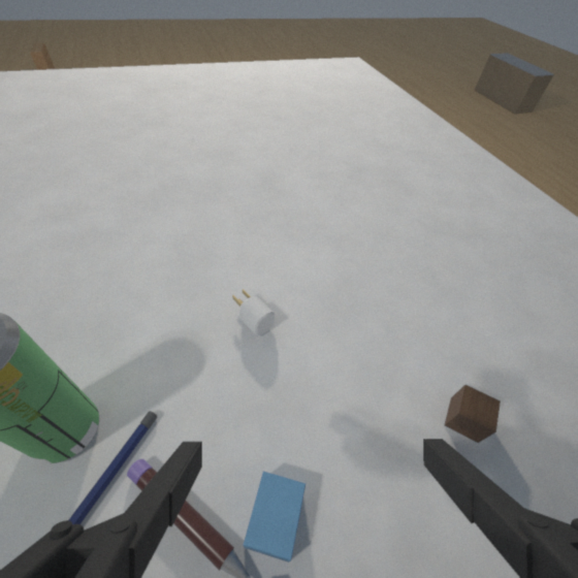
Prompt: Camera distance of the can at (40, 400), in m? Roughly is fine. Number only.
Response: 0.21

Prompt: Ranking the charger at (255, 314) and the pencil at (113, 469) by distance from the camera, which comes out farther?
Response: charger

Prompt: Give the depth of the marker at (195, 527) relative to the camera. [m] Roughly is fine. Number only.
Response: 0.23

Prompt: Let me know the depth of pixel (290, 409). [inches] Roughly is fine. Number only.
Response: 12

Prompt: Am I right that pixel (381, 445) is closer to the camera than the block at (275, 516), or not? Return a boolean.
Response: False

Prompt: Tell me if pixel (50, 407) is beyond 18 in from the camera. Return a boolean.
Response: False

